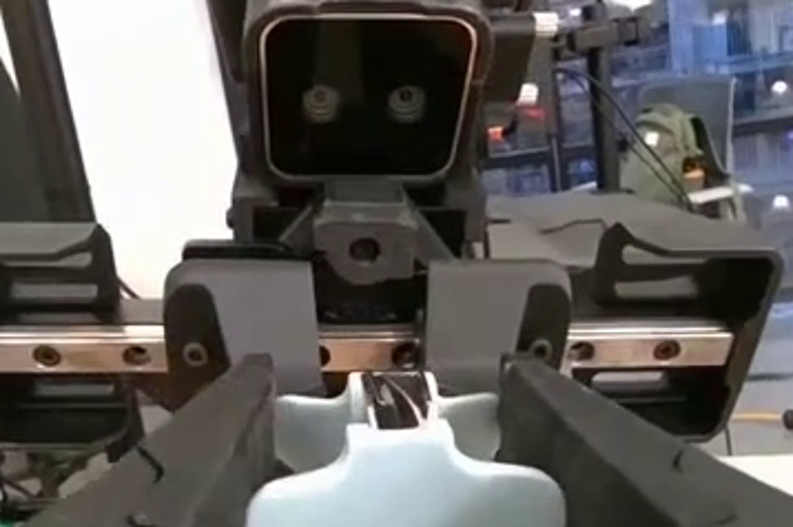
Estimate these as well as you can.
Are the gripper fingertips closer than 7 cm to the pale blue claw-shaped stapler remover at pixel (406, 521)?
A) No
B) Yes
B
